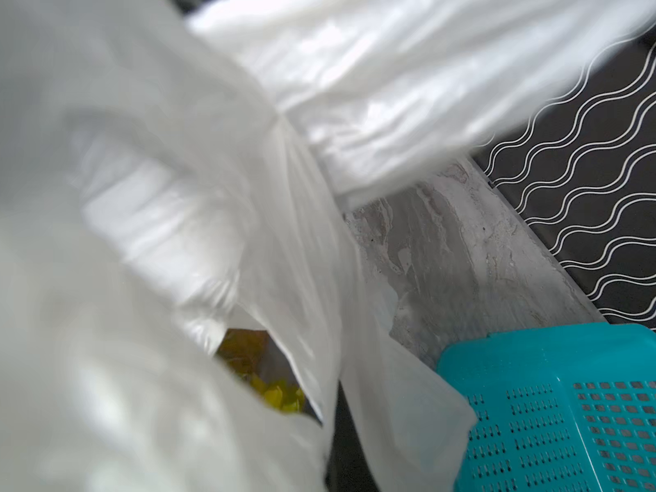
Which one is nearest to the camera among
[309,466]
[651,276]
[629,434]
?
[309,466]

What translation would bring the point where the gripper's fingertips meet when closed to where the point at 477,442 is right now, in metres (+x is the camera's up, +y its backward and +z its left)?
(-0.155, -0.213, -0.166)

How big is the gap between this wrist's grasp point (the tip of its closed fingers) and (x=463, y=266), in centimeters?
36.2

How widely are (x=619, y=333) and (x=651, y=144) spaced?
224mm

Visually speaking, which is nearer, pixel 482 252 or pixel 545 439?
pixel 545 439

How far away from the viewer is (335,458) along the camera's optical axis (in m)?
0.063

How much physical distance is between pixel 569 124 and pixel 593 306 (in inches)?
10.41

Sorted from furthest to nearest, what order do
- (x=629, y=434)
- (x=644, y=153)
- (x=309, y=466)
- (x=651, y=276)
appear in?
1. (x=651, y=276)
2. (x=644, y=153)
3. (x=629, y=434)
4. (x=309, y=466)

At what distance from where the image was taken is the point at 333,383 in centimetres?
8.8

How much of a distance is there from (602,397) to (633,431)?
0.034 metres

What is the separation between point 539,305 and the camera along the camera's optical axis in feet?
1.318

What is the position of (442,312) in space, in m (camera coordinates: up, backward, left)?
(-0.082, -0.365, -0.152)

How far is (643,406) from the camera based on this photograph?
0.978 ft

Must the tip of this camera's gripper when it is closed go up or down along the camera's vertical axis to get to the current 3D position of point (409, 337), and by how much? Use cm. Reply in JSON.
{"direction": "down", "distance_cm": 5.6}

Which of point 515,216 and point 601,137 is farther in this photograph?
point 515,216

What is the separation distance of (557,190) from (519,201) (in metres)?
0.057

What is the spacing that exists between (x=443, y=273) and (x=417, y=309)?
68 mm

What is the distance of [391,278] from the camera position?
368 millimetres

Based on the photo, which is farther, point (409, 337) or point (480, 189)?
point (480, 189)

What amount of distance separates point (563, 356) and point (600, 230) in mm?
202

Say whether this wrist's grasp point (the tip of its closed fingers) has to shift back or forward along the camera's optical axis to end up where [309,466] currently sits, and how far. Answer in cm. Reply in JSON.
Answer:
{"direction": "back", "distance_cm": 3.4}

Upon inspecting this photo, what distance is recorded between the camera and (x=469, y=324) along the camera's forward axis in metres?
0.367

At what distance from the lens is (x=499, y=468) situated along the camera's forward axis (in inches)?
11.97

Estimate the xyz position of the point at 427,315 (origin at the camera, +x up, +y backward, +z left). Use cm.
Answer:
(-8.5, -35.8, -12.9)

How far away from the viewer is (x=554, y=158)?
417 mm

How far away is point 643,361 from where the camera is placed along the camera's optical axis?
0.292m

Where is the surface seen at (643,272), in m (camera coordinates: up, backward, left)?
(-0.034, -0.384, -0.446)
